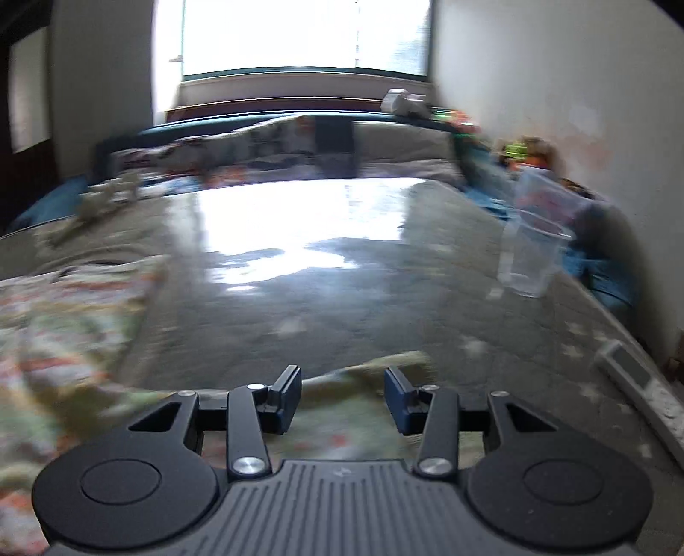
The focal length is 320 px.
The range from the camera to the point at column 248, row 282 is 0.282 meters.
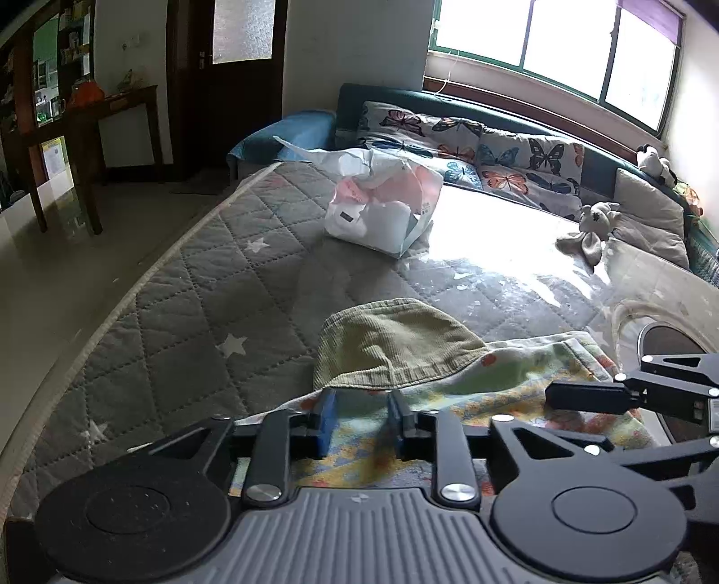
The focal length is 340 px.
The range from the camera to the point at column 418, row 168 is 0.318 meters.
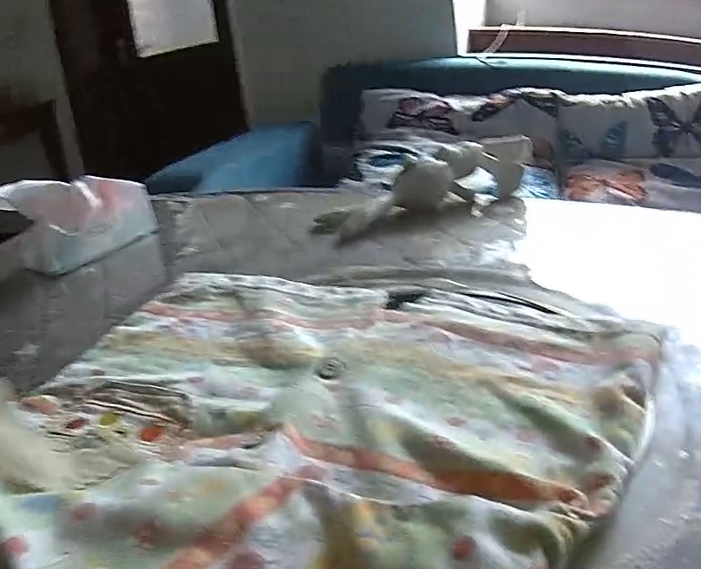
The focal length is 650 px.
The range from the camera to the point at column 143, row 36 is 2.645 meters.
